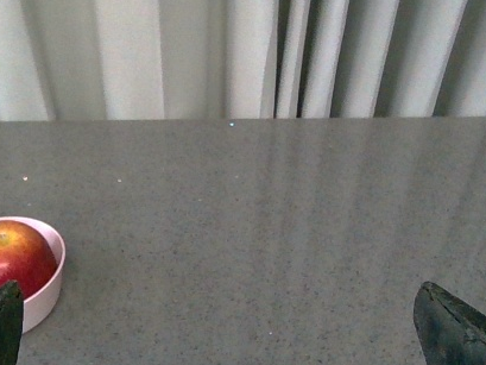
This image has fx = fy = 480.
Are the gripper fingertips closer than 0.2 m to the apple at column 6, row 251?
A: No B: Yes
A
